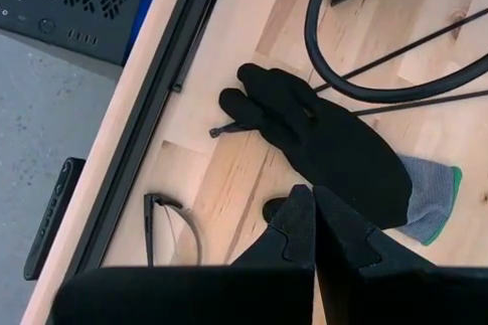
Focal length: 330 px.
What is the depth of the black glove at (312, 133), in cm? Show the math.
True span ≈ 19.6 cm
Opposite edges: (239, 79), (408, 205)
Span in the image = √((408 - 239)² + (205 - 79)²) = 211 px
Distance = focal length × true span / span in the image = 330 × 19.6 / 211 = 30.7 cm
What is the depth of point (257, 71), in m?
0.288
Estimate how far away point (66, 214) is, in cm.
27.4
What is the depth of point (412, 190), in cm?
31.0
